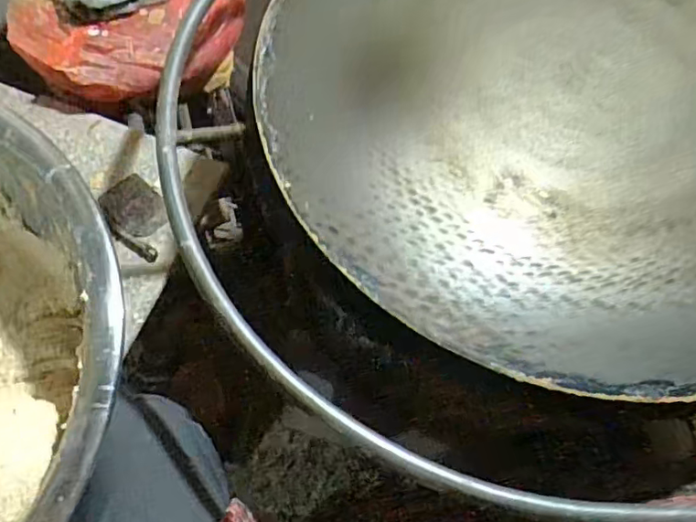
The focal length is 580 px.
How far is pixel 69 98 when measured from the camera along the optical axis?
827mm

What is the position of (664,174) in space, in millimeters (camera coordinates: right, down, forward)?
(289, -78, 555)

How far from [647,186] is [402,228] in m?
0.230

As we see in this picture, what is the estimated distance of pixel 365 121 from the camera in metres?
0.567

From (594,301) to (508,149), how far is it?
0.162 meters

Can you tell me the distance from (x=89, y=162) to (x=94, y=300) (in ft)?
1.072

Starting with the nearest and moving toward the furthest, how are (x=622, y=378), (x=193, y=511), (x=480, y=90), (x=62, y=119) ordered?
(x=622, y=378) → (x=193, y=511) → (x=480, y=90) → (x=62, y=119)

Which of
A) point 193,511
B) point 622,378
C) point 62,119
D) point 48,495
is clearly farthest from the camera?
point 62,119

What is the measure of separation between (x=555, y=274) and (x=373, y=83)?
26.1 cm

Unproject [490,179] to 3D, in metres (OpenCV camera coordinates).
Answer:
(0.128, -0.072, 0.539)

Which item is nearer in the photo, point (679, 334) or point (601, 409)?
point (679, 334)

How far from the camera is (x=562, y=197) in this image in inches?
21.20

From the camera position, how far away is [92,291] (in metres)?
0.496

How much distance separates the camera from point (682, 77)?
2.047ft

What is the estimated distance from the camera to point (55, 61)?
73.9 centimetres

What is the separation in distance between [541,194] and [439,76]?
0.165 metres

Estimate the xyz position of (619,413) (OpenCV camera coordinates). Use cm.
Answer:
(25.1, 14.4, 54.5)

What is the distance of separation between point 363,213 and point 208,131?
18.3 centimetres

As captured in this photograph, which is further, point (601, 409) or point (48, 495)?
point (601, 409)

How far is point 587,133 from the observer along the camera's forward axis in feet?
1.857

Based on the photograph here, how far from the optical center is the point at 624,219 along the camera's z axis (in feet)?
1.749

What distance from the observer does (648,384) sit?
462 millimetres

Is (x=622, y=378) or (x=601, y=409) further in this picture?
(x=601, y=409)
